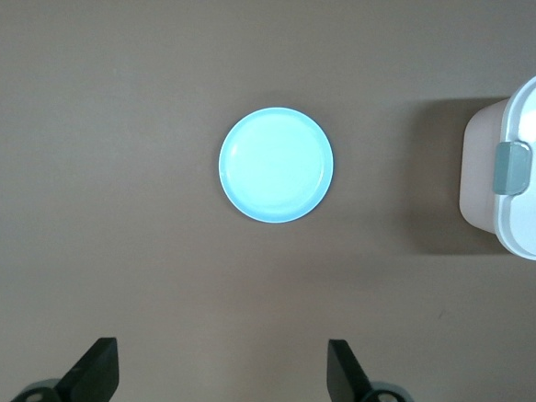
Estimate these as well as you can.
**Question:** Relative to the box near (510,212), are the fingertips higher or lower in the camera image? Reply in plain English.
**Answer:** In the camera image, the fingertips appear lower than the box near (510,212).

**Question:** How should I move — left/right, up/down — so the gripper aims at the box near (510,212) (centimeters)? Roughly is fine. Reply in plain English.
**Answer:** Shift it 34 centimeters right and 5 centimeters up.

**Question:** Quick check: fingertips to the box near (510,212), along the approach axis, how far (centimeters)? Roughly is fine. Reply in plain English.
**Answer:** The box near (510,212) is 28 centimeters ahead.

